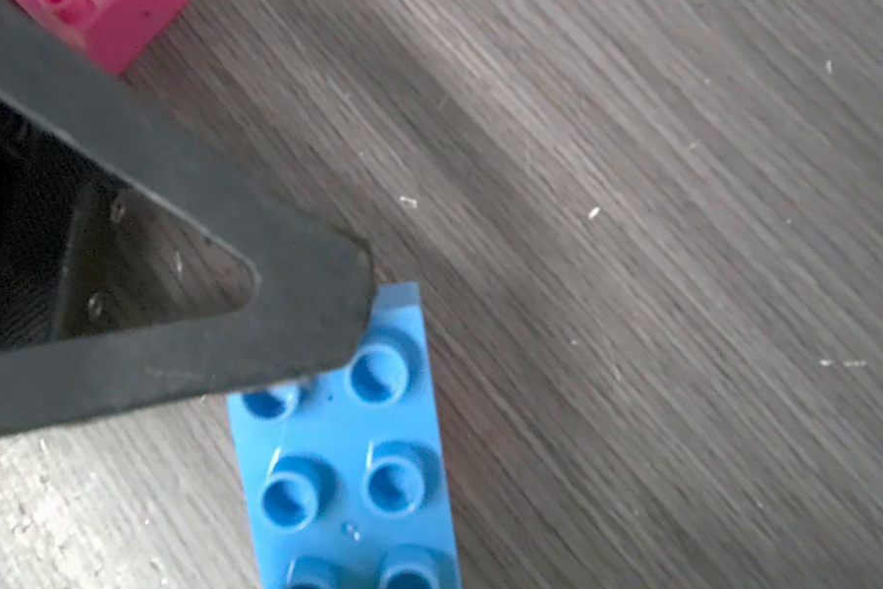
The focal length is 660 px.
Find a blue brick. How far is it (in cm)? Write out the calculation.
Pixel: (338, 439)
Edges: (244, 484), (440, 454)
Size in the image = √((440 − 244)² + (484 − 454)²) = 198 px
Actual size ≈ 3.2 cm
Distance from the camera = focal length × actual size / size in the image = 660 × 3.2 / 198 = 10.7 cm
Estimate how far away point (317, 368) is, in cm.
9.4
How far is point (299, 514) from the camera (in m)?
0.106
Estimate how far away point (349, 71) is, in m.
0.162
